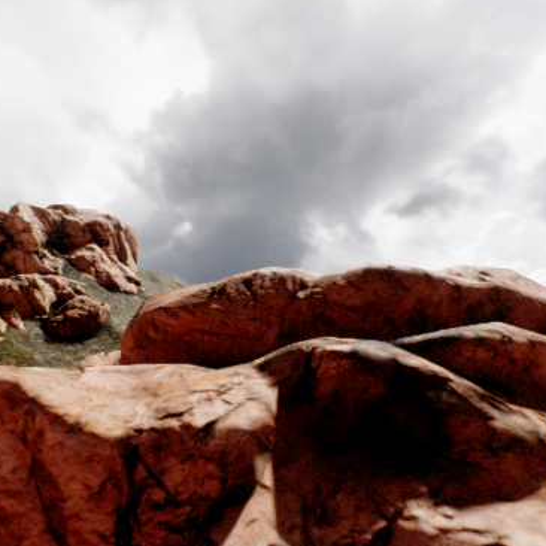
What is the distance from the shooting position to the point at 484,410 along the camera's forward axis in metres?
17.0

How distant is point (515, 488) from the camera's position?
1477 cm

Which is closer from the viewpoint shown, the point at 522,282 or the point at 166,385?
the point at 166,385

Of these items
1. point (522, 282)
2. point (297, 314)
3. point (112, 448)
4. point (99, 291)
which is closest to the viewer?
point (112, 448)

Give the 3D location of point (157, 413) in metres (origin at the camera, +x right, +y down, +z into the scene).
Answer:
(-4.41, 5.38, 17.19)

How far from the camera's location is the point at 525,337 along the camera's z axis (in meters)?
21.3

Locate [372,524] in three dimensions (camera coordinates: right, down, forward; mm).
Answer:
(2807, 7333, 13738)

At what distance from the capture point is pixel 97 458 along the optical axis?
598 inches

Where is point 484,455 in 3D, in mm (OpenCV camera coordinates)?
(6610, 5930, 15884)

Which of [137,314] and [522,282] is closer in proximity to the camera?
[137,314]

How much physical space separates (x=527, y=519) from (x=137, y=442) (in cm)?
1181

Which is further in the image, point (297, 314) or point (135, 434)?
point (297, 314)

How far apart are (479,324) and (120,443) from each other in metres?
16.4

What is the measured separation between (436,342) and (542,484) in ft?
22.3

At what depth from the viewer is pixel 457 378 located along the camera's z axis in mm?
18706

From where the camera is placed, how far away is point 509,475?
15.2 m

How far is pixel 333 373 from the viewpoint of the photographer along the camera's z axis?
1858cm

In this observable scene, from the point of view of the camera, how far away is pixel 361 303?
2441 centimetres

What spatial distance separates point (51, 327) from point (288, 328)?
44976 mm

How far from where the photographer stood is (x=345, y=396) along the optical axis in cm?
1836

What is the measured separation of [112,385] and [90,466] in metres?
4.39

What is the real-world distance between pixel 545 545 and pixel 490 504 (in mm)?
1848

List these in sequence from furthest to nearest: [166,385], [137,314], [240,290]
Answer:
[137,314] > [240,290] > [166,385]
